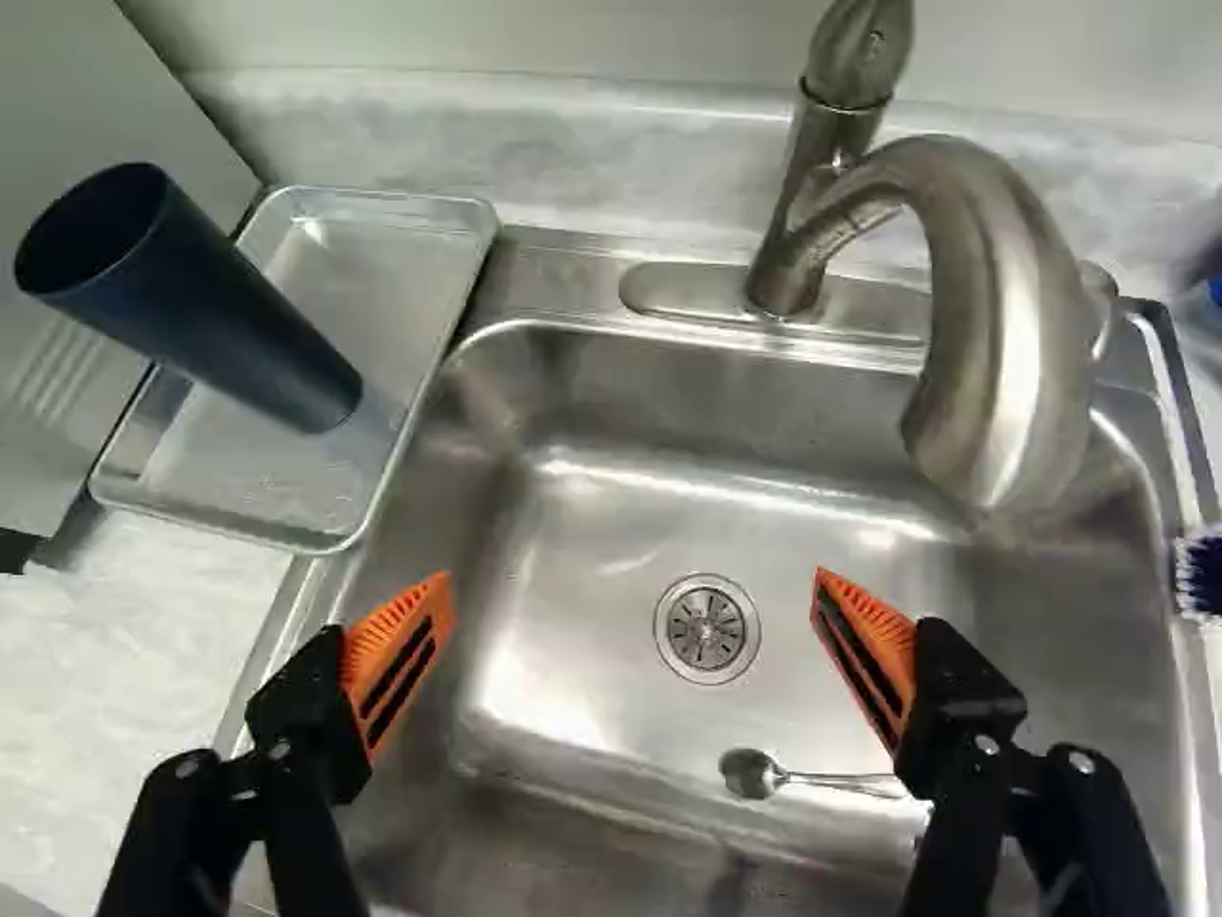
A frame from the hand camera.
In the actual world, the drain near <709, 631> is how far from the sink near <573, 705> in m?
~0.163 metres
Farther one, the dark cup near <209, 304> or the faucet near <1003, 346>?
The dark cup
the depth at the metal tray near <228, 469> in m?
~0.352 metres
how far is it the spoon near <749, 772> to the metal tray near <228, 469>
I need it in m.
~0.527 metres
